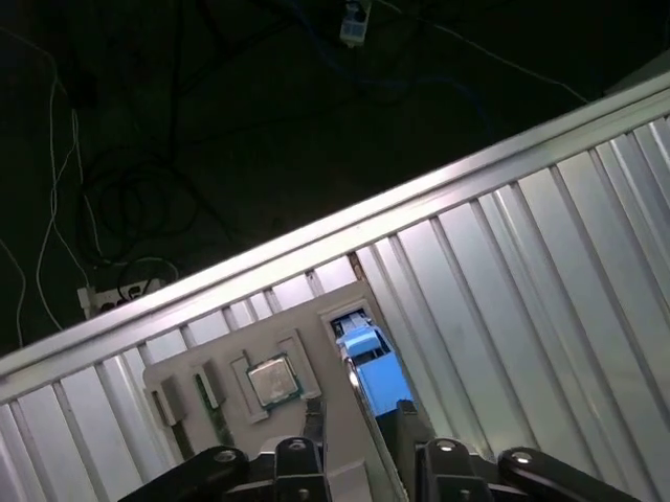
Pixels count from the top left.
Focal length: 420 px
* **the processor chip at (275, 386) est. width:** 3.5 centimetres
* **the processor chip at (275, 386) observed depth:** 33.8 centimetres
